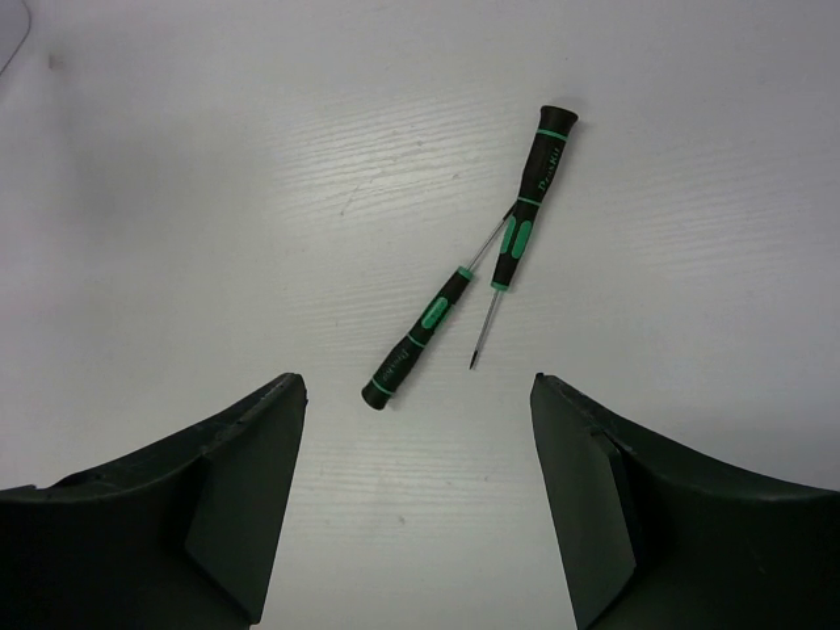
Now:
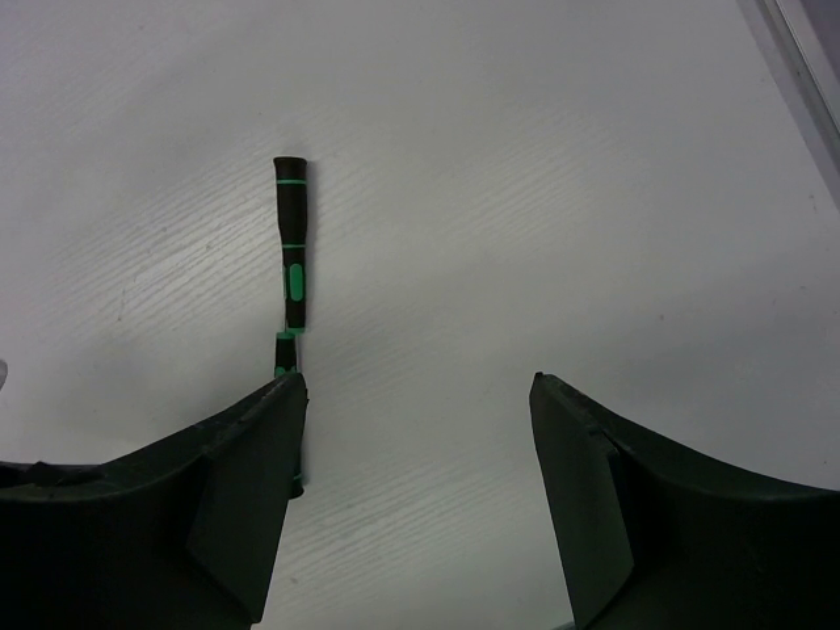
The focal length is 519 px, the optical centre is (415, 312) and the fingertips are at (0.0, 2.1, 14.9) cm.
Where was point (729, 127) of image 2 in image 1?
out of view
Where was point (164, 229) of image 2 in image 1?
[420, 142]
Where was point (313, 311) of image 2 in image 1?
[523, 272]
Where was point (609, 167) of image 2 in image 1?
out of view
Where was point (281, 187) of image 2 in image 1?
[540, 136]
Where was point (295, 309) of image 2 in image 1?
[507, 264]
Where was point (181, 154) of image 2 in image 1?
[464, 73]
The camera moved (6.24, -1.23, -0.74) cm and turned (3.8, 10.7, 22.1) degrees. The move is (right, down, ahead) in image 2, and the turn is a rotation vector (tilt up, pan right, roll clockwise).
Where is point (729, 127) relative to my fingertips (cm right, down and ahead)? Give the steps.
Match in image 1: out of view, so can't triangulate
Depth ≈ 26.1 cm
Right of the camera ≈ 16.0 cm
Down from the camera ≈ -9.4 cm
From the fingertips = (right, down, depth) - fingertips = (16.0, -9.4, 26.1) - (0.0, 2.1, 14.9) = (16.0, -11.5, 11.2) cm
Would the fingertips close on that exact spot? no
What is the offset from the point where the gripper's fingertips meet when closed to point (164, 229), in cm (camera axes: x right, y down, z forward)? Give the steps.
Match in image 1: (420, 142)
Lens distortion: small
Without the rotation = (420, 142) rotated by (-3.8, -10.7, -22.1) degrees = (266, 204)
Parallax in x = 266 - 164 = 102 px
Pixels from centre = 266 - 415 = -149 px
Depth = (focal length × move right - pixels from centre × move ahead) / parallax = (519 × 6.24 - (-149) × (-0.74)) / 102 = (3238.56 - 110.26) / 102 = 3128.3 / 102 = 30.7 cm
Right of the camera ≈ -15.0 cm
Down from the camera ≈ -5.0 cm
From the fingertips = (right, down, depth) - fingertips = (-15.0, -5.0, 30.7) - (0.0, 2.1, 14.9) = (-15.0, -7.1, 15.8) cm
Would the fingertips close on that exact spot? no
